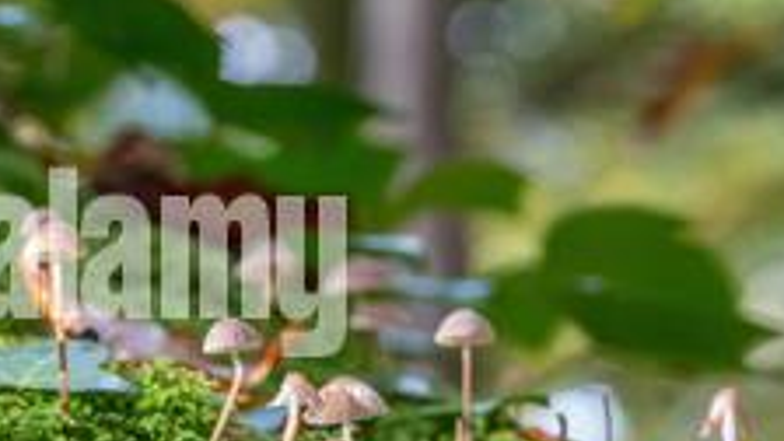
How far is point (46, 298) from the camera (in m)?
0.686
